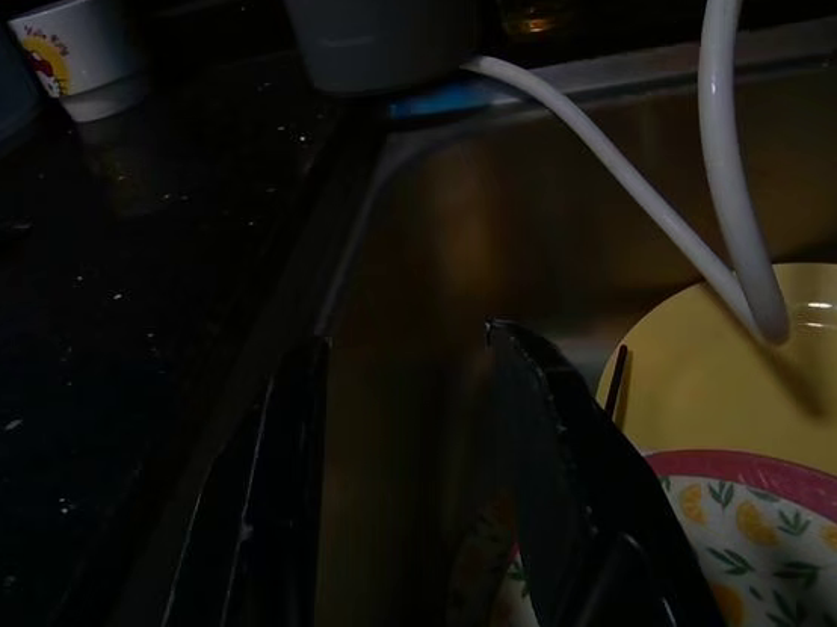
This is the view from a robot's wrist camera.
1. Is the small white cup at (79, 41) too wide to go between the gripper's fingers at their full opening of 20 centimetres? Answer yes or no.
No.
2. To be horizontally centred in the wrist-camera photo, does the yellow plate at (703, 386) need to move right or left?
Left.
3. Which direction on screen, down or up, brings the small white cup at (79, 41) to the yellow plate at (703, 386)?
Down.
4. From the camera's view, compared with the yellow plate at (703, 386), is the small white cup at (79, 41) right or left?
Left.
